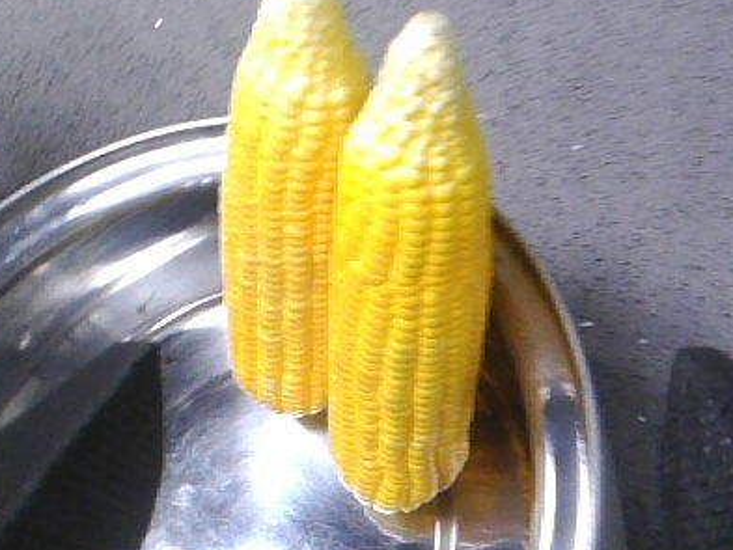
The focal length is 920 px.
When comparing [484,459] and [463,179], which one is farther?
[484,459]

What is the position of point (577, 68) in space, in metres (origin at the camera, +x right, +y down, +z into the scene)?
(0.111, -0.109, 0.473)

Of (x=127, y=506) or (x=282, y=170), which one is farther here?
(x=282, y=170)

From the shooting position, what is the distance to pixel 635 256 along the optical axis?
41.4cm

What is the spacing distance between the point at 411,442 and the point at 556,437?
5.1 centimetres

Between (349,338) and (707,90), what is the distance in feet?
0.913

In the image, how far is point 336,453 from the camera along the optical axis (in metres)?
0.311

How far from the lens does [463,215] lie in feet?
0.748

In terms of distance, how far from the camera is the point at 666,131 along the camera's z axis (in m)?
0.442

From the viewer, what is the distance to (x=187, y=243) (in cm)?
34.3

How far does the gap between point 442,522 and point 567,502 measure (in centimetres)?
9.0

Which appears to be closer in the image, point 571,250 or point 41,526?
point 41,526

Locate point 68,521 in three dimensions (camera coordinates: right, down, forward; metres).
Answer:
(-0.029, 0.023, 0.094)

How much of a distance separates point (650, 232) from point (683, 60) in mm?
105

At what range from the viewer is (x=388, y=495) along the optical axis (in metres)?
0.302

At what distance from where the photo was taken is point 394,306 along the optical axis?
24.4 centimetres

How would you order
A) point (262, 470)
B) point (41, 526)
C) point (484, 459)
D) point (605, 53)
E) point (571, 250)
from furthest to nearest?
1. point (605, 53)
2. point (571, 250)
3. point (262, 470)
4. point (484, 459)
5. point (41, 526)

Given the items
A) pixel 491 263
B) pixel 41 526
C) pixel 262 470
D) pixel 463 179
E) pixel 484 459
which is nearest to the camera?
pixel 41 526

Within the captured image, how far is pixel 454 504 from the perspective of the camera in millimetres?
321

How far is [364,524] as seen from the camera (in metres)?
0.329

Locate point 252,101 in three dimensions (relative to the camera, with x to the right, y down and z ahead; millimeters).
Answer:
(-30, -46, 246)

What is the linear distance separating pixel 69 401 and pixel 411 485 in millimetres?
210

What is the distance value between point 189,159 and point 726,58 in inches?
11.30
